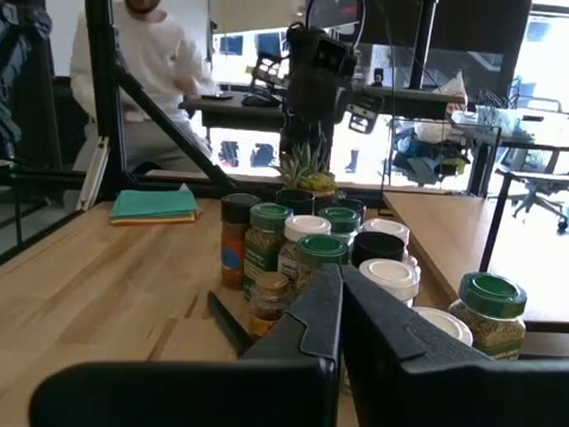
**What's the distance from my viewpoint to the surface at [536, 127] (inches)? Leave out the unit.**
86.9

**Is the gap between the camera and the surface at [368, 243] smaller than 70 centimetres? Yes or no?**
yes

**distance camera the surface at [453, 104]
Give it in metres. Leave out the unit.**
1.053

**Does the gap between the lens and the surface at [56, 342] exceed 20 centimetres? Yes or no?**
yes

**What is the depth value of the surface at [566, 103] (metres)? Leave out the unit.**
3.020

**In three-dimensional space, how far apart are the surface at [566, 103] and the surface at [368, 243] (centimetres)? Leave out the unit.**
363.7

